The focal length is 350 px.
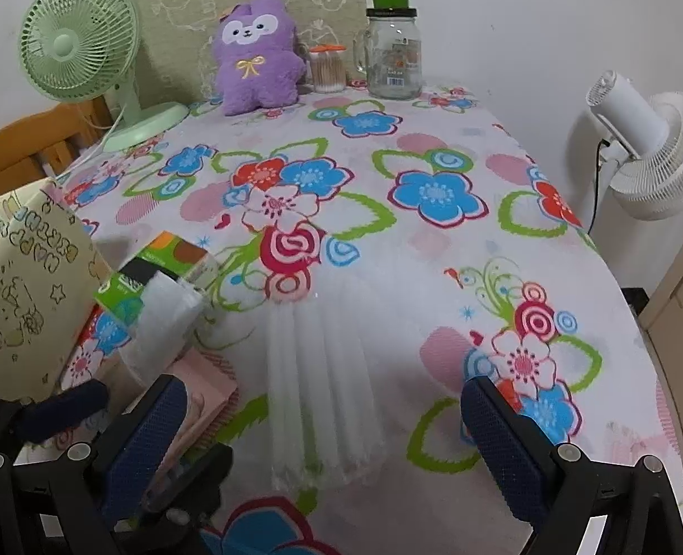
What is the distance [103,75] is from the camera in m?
0.349

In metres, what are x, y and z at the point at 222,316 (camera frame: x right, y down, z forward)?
(-0.071, 0.023, 0.198)

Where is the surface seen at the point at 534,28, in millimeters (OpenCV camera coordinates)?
(367, -462, 441)

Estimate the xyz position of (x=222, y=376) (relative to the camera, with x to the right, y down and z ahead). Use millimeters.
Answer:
(-60, 51, 164)

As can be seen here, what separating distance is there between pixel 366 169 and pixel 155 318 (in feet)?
0.717

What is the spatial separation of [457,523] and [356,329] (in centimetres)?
11.2

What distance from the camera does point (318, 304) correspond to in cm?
19.9

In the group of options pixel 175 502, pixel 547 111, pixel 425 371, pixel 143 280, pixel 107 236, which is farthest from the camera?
pixel 547 111

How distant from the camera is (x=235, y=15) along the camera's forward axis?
1.382ft

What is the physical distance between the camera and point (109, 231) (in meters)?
0.280

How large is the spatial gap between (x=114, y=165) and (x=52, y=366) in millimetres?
367

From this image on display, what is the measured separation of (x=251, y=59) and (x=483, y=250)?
1.394ft

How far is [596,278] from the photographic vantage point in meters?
0.195

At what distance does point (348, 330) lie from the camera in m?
0.184

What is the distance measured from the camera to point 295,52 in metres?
0.488

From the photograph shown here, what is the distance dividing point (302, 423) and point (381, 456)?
3.9 cm

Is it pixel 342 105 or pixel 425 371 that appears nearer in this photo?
pixel 425 371

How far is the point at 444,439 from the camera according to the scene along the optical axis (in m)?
0.138

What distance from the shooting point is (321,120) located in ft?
1.334

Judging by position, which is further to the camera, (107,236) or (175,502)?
(107,236)

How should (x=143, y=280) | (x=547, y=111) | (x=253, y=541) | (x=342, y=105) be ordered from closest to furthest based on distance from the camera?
(x=253, y=541) < (x=143, y=280) < (x=342, y=105) < (x=547, y=111)

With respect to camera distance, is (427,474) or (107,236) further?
(107,236)

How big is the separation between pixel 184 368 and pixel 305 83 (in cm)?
51.0
